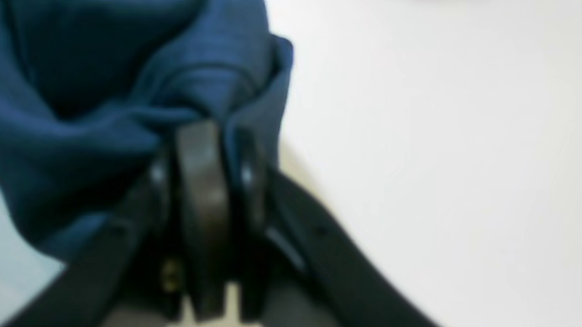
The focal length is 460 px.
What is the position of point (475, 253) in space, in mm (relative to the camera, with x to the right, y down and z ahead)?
(66, 34, 178)

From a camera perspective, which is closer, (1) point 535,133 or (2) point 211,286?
(2) point 211,286

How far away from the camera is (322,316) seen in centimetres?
6.8

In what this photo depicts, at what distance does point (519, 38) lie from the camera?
200mm

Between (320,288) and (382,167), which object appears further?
(382,167)

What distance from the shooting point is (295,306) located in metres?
0.079

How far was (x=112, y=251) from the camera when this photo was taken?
7.5 centimetres

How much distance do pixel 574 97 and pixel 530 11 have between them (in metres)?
0.039

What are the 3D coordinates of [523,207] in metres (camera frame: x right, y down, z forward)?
(0.084, 0.017, 0.183)

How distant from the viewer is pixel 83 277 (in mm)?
67

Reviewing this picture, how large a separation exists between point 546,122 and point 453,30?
0.050 meters

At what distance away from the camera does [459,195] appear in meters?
0.183

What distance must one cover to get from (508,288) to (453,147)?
55 millimetres

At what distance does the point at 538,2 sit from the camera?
0.670 ft

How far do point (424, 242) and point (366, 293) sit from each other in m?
0.117

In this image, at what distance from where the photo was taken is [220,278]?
3.80 inches

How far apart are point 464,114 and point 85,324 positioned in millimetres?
168

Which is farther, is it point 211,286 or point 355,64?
point 355,64

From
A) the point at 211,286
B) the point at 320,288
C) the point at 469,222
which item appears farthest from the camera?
the point at 469,222

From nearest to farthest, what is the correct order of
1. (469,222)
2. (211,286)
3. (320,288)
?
(320,288) → (211,286) → (469,222)

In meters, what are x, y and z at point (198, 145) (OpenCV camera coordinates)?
(-0.020, -0.004, 0.099)

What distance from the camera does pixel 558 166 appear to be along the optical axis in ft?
0.616

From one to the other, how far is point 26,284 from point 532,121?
8.18 inches
